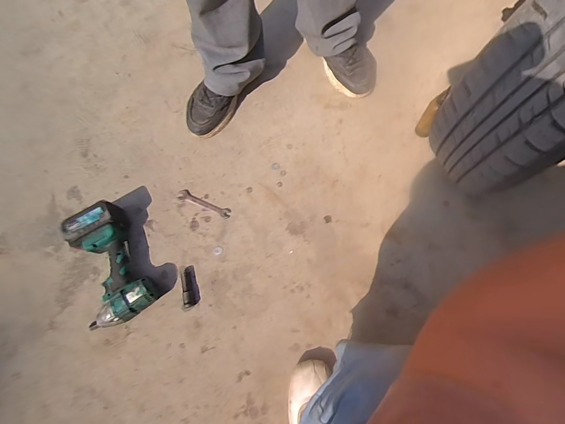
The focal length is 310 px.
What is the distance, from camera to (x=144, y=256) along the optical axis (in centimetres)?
69.4

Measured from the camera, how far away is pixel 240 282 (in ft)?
2.162

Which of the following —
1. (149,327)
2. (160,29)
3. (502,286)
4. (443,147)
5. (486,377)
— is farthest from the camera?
(160,29)

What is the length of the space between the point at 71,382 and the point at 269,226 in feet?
1.654

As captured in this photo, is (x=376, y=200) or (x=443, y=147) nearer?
(x=443, y=147)

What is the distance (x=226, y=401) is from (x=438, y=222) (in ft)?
1.899

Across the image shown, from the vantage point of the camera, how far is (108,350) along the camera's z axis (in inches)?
23.14

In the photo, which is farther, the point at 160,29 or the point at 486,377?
the point at 160,29

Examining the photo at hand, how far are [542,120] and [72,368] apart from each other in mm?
842

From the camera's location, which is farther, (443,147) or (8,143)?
(8,143)

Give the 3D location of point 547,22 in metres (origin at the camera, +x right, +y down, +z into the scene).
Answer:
(0.276, -0.197, 0.322)

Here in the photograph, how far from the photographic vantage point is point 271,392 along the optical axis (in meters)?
0.595

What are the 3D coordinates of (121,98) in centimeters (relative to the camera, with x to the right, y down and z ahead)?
(-40.3, -28.4, 77.2)

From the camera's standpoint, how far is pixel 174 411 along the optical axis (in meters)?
0.570

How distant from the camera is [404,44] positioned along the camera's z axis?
85.6cm

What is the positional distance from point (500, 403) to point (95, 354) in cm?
65.7

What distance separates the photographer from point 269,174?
0.735 metres

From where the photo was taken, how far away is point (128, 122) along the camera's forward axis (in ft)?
2.472

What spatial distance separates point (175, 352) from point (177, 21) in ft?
2.807

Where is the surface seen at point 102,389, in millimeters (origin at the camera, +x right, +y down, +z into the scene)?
(-353, 347, 605)

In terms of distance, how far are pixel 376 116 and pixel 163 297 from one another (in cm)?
66.3

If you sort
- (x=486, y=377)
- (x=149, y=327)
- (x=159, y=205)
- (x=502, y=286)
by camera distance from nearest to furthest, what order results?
(x=486, y=377), (x=502, y=286), (x=149, y=327), (x=159, y=205)

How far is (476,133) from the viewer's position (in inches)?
17.16
